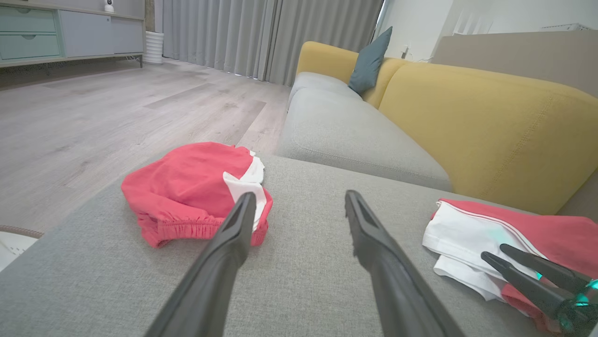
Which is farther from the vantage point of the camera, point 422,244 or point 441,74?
point 441,74

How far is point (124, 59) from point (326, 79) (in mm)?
2452

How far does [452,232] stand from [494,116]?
0.589 m

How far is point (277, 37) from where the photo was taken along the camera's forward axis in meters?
3.284

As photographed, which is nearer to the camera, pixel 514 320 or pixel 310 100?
pixel 514 320

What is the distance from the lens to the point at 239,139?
1429 millimetres

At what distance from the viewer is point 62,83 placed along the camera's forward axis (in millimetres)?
1580

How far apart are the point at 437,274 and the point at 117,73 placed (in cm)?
285.0

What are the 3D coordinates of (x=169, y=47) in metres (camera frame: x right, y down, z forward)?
(-1.948, -1.980, 3.369)

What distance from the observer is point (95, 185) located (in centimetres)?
80.7

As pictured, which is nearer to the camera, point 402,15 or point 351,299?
point 351,299

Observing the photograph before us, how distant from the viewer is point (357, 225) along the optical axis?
8.4 centimetres

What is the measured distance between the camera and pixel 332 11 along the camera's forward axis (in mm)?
3125

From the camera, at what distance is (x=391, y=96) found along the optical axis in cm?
145.2

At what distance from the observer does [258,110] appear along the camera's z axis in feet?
6.803

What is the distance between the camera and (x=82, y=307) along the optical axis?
176 mm

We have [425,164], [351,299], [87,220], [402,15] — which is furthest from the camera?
[402,15]

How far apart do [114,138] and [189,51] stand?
295.5 cm

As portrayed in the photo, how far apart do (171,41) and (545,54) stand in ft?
13.522

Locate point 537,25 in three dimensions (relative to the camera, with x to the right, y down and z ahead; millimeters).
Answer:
(1294, -825, 1135)

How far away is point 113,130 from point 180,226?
1316 millimetres

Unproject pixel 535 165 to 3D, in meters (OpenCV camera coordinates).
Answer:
(0.648, -0.034, 0.595)

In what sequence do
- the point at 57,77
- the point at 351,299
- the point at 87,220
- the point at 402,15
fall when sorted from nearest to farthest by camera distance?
the point at 351,299, the point at 87,220, the point at 57,77, the point at 402,15
